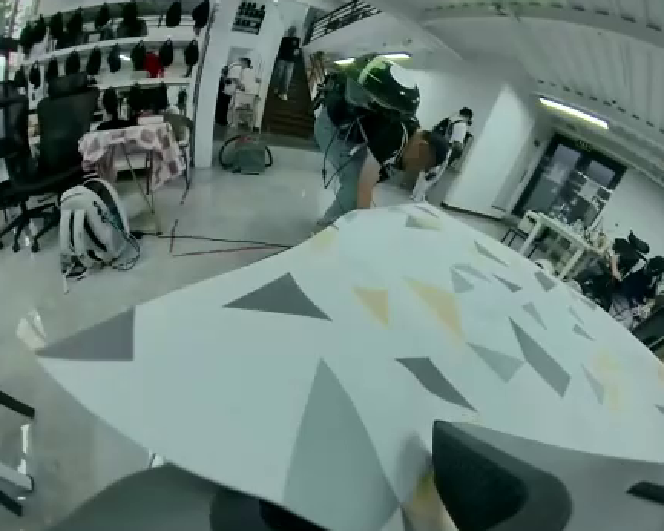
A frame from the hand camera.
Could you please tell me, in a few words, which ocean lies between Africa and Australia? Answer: The Indian Ocean
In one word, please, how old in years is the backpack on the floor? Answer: Unknown
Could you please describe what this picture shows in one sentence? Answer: A wide-angle view of an indoor workspace shows a person bending over at the far end of a large white surface patterned with grey and yellow shapes, with other people and furniture in the background.
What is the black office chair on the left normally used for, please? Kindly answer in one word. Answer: Sitting
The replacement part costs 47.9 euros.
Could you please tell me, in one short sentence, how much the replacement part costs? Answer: The replacement part costs 47.9 euros.
What depth would a depth sensor at the camera report for the tablecloth at [404, 313], in feet? Answer: I'd estimate 0.6ft.
